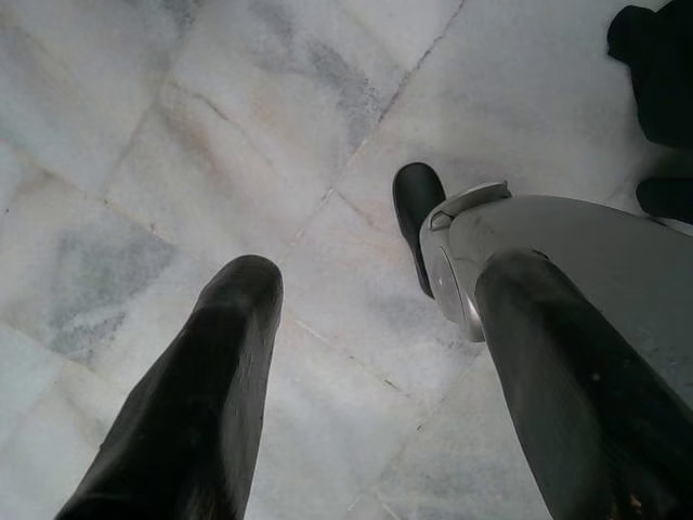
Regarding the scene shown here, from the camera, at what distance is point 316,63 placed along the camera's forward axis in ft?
1.807

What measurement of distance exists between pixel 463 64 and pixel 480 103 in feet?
0.176

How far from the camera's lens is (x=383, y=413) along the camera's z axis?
0.637m

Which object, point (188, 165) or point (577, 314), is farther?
point (188, 165)

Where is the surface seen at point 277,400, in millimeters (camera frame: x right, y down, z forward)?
(-99, 207, 636)

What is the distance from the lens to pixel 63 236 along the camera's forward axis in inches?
23.58

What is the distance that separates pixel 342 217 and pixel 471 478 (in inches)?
17.50

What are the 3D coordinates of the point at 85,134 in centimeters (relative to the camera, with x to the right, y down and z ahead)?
(-34.5, -16.7, 56.9)

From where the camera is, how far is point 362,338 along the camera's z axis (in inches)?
24.35

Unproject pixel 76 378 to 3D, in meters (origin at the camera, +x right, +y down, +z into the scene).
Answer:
(-0.402, 0.178, 0.641)

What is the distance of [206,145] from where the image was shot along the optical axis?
0.571 metres

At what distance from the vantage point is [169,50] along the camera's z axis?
548 mm

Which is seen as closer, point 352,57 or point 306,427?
point 352,57

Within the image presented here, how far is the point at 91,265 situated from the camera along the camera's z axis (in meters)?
0.607

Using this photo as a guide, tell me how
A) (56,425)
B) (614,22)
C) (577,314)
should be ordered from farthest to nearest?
(56,425)
(614,22)
(577,314)

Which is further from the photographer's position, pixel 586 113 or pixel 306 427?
pixel 306 427

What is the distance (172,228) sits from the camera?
23.33 inches

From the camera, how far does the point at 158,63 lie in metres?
0.551

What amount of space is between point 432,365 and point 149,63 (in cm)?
56.0

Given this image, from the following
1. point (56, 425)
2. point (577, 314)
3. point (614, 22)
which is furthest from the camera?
point (56, 425)

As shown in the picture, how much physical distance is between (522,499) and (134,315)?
25.56 inches

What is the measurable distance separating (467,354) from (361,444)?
21.0 centimetres

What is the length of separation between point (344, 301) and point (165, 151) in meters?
0.317
